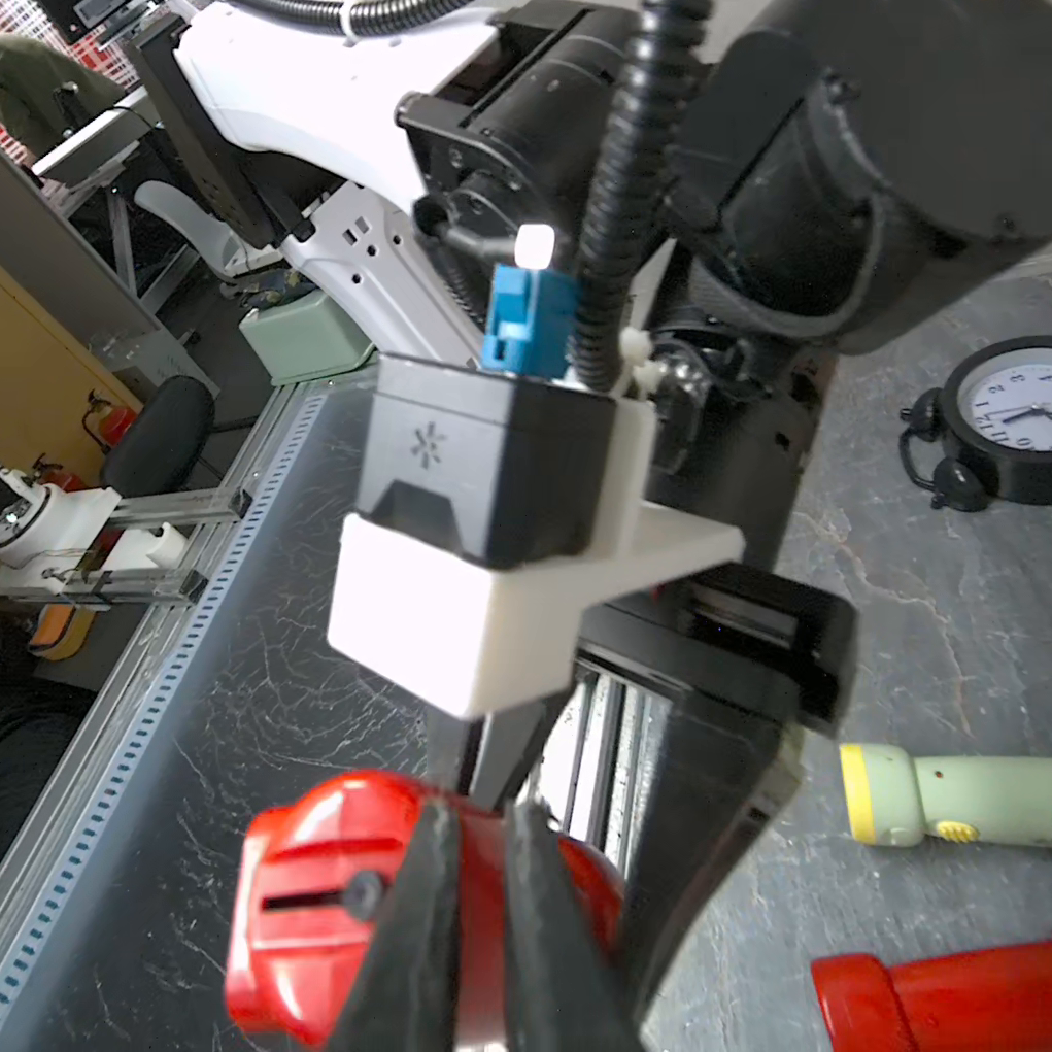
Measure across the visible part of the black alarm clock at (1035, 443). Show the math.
True size: about 10.9 cm
Edges: (1027, 337), (1040, 504)
Apparent size = sqrt((1040 - 1027)^2 + (504 - 337)^2) = 168 px
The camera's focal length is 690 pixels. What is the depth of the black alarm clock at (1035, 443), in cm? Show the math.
Distance = focal length * true size / apparent size = 690 * 10.9 / 168 = 44.8 cm
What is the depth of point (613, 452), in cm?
11.3
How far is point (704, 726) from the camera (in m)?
0.14
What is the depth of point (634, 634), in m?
0.16
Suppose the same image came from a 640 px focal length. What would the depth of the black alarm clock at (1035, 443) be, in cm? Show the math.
Distance = focal length * true size / apparent size = 640 * 10.9 / 168 = 41.5 cm
